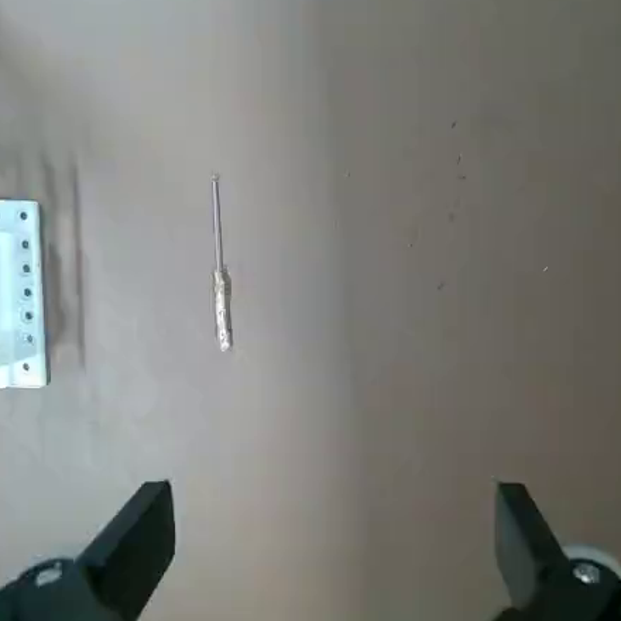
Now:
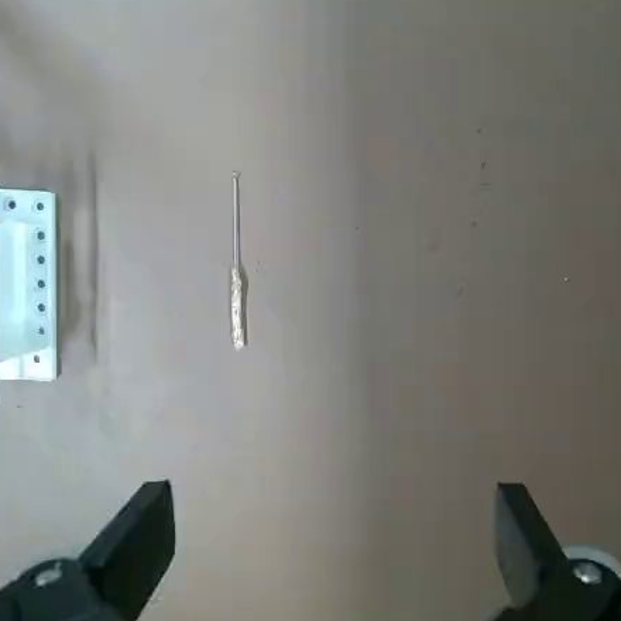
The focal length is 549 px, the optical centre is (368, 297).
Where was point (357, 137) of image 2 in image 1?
[334, 137]
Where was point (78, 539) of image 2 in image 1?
[76, 541]
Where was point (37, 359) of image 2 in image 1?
[26, 366]
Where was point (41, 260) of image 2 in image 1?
[27, 269]
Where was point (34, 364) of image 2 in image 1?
[24, 372]
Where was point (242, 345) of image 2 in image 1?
[227, 346]
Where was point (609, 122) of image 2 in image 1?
[582, 113]
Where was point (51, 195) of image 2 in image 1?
[34, 204]
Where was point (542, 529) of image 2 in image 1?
on the gripper
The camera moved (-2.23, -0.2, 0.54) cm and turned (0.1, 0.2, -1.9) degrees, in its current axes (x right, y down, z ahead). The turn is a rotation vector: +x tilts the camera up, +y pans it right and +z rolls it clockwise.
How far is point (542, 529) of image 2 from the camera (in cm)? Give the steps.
Match in image 1: it moves with the camera, so can't triangulate
Depth by eye ≈ 11.1 cm
